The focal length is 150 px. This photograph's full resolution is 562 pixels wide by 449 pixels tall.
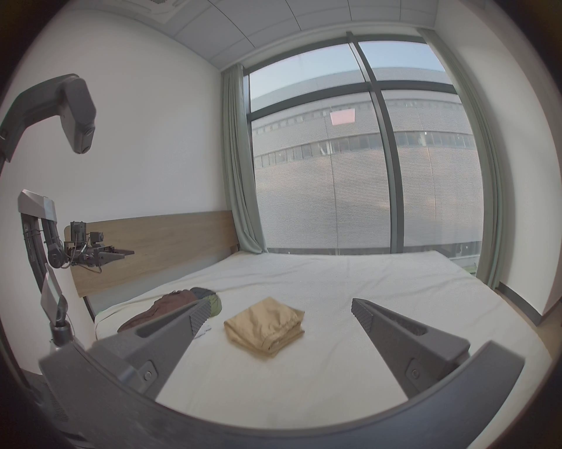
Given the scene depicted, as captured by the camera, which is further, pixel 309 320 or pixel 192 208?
pixel 192 208

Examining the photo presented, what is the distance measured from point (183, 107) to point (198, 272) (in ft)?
5.089

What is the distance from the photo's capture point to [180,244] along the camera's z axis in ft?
3.484

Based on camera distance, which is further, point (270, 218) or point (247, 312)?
point (270, 218)

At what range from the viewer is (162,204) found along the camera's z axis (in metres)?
0.981

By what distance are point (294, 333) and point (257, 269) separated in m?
0.714

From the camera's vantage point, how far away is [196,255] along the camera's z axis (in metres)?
1.195

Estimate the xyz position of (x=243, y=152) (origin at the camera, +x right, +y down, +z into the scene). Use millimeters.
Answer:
(-387, -769, 1472)

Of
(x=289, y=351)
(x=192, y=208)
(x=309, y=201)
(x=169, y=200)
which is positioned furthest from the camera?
(x=309, y=201)

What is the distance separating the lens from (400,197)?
3.387ft

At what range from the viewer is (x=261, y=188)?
1623 mm

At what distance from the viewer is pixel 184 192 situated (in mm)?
1169

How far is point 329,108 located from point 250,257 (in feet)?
5.571

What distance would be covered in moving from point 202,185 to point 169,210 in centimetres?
44.1

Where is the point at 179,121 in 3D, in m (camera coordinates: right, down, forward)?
(-0.933, -0.968, 1.082)

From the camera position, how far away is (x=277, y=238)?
160.4cm

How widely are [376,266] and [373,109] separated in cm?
143.3

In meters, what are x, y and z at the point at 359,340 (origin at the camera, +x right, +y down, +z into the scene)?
(0.260, 0.373, 0.386)

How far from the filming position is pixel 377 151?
1.161 m

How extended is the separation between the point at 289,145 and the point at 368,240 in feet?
4.002

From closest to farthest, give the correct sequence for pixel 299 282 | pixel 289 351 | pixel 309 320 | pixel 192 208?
pixel 289 351 → pixel 309 320 → pixel 299 282 → pixel 192 208

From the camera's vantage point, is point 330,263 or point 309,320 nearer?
point 309,320

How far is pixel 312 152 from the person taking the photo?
1389mm
